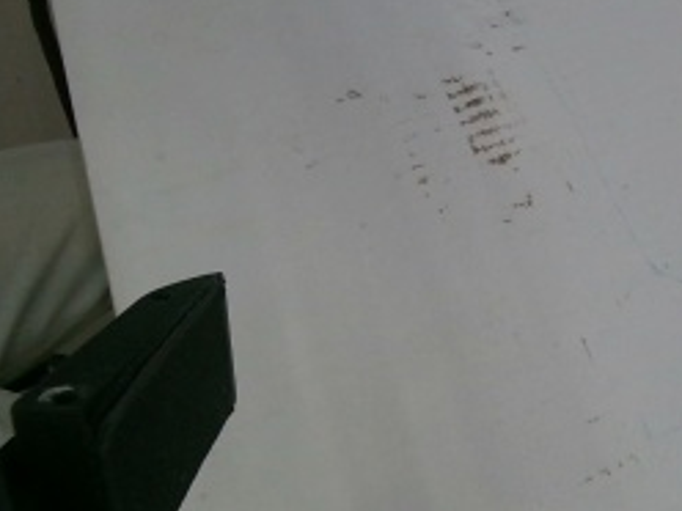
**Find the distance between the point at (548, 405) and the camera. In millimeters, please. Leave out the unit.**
315

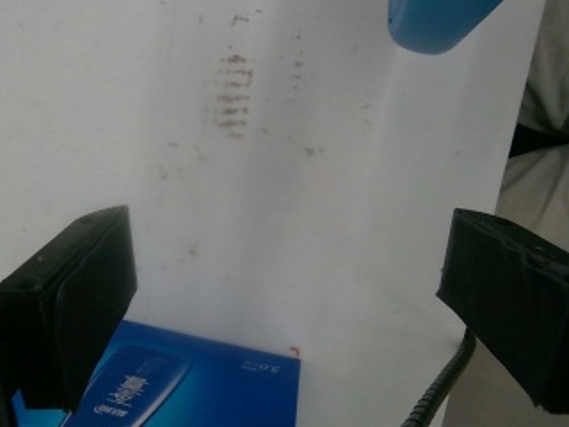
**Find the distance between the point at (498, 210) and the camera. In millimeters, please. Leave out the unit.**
476

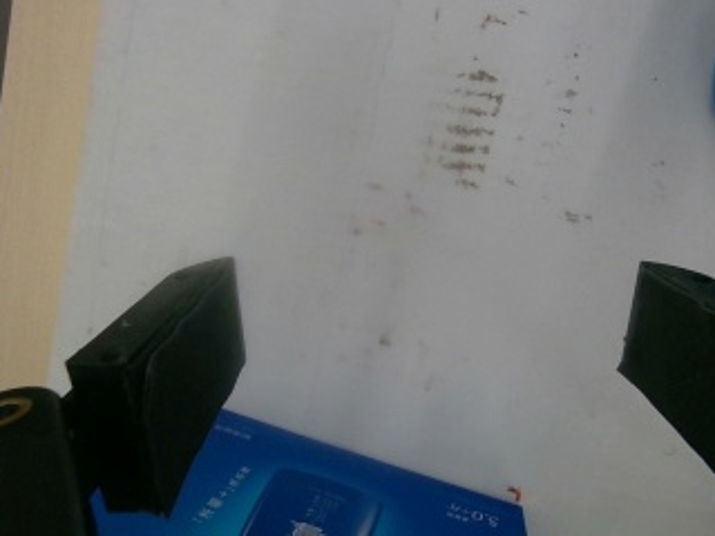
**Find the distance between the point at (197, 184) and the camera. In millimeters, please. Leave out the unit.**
343

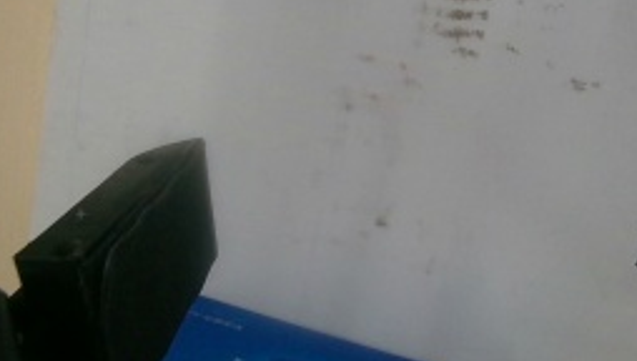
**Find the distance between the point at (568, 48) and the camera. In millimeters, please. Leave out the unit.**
298

